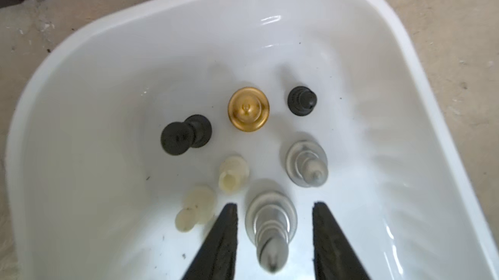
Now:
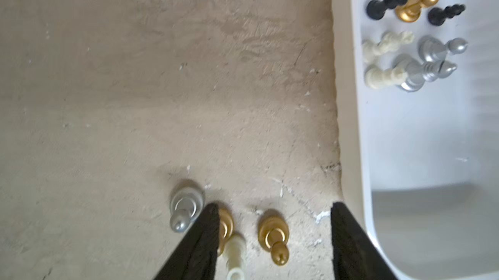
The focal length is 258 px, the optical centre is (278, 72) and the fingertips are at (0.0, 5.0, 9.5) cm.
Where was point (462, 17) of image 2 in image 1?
[343, 87]
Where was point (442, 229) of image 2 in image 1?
out of view
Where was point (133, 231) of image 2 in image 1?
out of view
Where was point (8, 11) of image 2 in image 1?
out of view
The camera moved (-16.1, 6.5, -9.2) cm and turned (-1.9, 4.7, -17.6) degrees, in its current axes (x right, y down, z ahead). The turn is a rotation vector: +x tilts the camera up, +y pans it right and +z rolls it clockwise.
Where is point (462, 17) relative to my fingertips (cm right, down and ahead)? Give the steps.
Match in image 1: (343, 87)
Lens distortion: small
Corrected for the turn = (343, 87) rotated by (1.9, -4.7, 17.6) degrees = (315, 94)
Shift in x = 315 - 462 = -147 px
Pixels from centre = 315 - 278 = 37 px
Depth = (focal length · move right - pixels from centre · move ahead) / shift = (258 · (-16.1) - 37 · (-9.2)) / (-147) = (-4153.8 - (-340.4)) / (-147) = -3813.4 / (-147) = 25.9 cm
Right of the camera ≈ 18.5 cm
Down from the camera ≈ -5.2 cm
From the fingertips = (right, down, depth) - fingertips = (18.5, -5.2, 25.9) - (0.0, 5.0, 9.5) = (18.5, -10.2, 16.4) cm
Between the fingers? no
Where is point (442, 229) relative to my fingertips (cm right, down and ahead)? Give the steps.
Match in image 1: out of view, so can't triangulate
Depth by eye ≈ 21.8 cm
Right of the camera ≈ 13.9 cm
Down from the camera ≈ 12.5 cm
From the fingertips = (right, down, depth) - fingertips = (13.9, 12.5, 21.8) - (0.0, 5.0, 9.5) = (13.9, 7.5, 12.3) cm
Between the fingers? no
